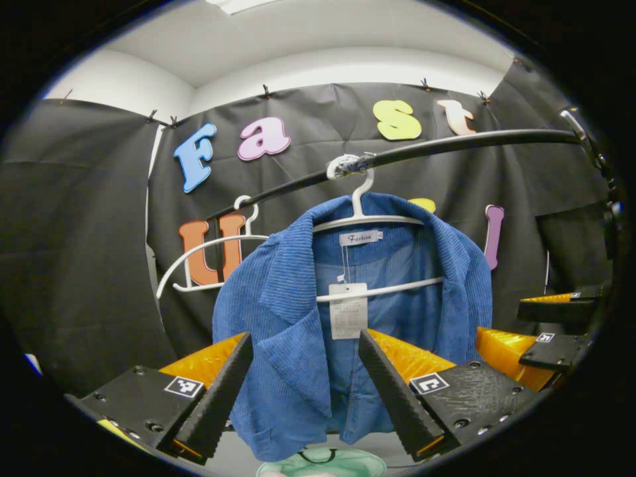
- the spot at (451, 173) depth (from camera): 62 centimetres
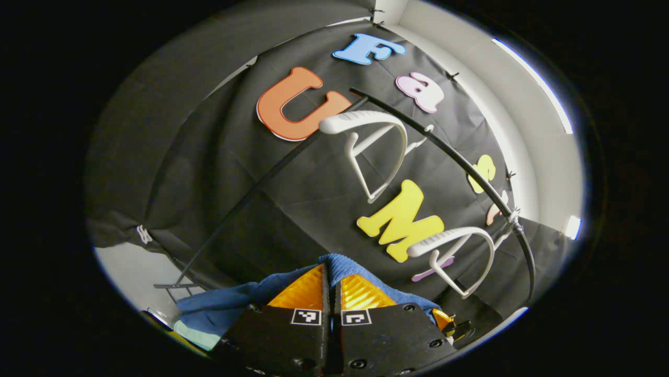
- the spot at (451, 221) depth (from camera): 61 centimetres
